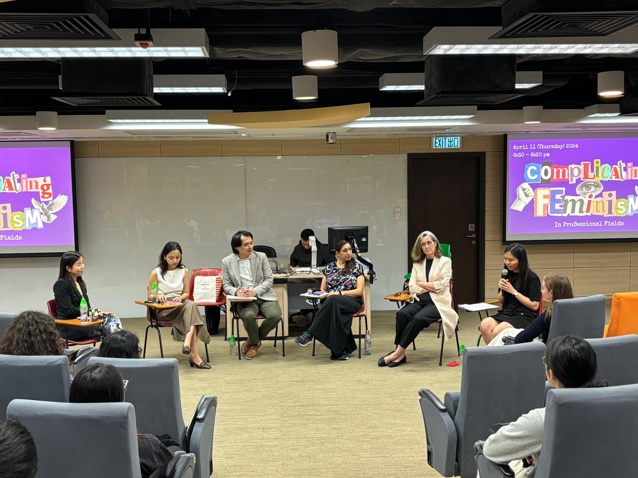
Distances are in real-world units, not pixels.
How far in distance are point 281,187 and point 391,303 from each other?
8.42 feet

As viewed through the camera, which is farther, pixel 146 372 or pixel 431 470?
pixel 431 470

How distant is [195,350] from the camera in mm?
5830

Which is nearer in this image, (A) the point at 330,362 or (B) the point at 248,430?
(B) the point at 248,430

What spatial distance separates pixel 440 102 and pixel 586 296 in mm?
2259

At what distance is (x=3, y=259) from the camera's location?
8175mm

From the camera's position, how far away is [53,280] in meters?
8.24

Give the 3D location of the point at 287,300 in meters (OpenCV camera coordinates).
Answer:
(-0.39, 0.75, 6.66)

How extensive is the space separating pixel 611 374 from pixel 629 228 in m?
6.59

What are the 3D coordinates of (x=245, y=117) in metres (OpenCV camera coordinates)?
(-0.84, -1.39, 6.22)

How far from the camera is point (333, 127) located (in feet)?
23.2

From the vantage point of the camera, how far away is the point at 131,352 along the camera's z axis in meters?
2.98

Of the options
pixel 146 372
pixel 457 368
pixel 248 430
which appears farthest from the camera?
pixel 457 368

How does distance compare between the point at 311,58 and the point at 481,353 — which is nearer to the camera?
the point at 481,353

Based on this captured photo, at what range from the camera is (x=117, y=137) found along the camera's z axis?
8.03 m

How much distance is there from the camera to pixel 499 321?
5.25m

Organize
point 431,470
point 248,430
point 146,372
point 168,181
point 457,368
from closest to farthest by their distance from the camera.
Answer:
point 146,372
point 431,470
point 248,430
point 457,368
point 168,181

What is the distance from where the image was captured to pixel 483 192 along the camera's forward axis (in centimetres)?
868

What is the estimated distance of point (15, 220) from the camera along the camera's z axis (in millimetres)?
8060

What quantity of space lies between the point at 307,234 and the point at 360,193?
57.0 inches

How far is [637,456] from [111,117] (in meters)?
6.02

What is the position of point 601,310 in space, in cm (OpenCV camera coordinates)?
(211, 53, 409)

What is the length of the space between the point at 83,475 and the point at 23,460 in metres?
0.58
